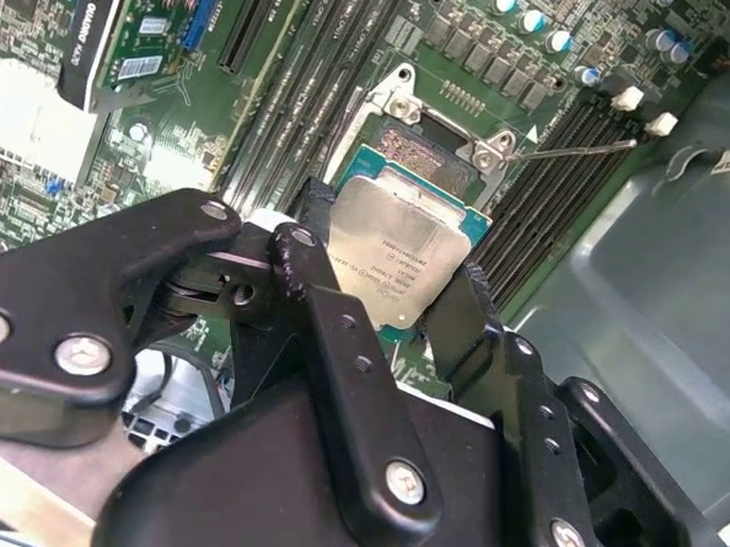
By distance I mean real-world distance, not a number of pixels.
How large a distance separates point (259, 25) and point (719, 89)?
7.90 inches

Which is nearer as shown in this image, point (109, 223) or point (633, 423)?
point (109, 223)

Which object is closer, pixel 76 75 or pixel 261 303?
pixel 261 303

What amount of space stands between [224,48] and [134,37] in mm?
61

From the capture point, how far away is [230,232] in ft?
0.341

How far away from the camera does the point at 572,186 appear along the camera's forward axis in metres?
0.236

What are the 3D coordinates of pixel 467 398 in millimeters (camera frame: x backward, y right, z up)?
(-119, 25, -31)

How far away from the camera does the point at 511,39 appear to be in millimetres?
210

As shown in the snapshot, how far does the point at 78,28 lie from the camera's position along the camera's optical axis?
14.3 cm

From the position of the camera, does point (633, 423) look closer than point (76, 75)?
No

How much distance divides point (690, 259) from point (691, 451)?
0.076 m

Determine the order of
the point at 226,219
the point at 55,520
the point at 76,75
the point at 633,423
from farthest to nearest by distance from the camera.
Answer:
1. the point at 633,423
2. the point at 76,75
3. the point at 226,219
4. the point at 55,520

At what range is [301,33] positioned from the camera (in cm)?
20.7

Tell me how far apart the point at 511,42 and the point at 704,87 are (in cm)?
9.3

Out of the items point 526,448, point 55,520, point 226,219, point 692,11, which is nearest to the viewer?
point 55,520

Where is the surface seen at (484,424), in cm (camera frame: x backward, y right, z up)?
(-9.6, 2.3, -3.0)

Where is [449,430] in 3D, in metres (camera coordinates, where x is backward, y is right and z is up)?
(-0.088, 0.015, -0.028)

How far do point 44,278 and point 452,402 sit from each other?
0.312 feet

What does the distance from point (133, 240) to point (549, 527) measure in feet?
0.267

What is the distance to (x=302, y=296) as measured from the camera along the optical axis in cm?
9.2

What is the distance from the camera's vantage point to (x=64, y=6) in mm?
201

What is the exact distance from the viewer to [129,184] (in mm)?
235

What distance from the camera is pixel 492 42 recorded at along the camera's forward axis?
0.688ft
